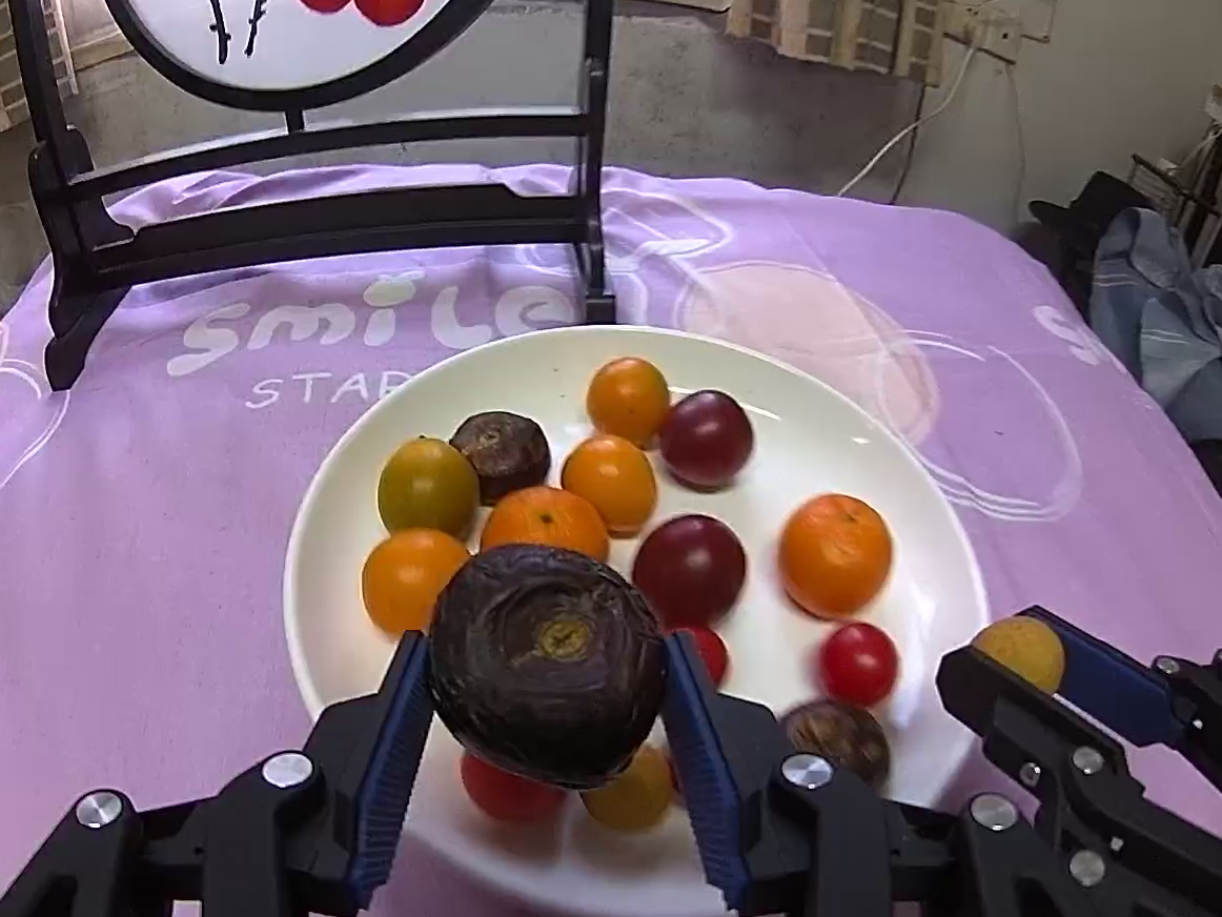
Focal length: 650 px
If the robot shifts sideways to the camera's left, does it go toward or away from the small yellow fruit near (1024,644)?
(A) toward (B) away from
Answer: (B) away from
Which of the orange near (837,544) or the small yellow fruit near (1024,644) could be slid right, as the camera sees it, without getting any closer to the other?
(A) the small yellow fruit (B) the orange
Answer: (A) the small yellow fruit
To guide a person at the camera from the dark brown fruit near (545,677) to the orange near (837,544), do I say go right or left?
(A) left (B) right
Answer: (B) right
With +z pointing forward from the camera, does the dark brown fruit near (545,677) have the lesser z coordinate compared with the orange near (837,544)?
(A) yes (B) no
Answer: (A) yes
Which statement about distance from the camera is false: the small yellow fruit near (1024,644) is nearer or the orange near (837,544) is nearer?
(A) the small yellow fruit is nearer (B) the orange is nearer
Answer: (B) the orange is nearer
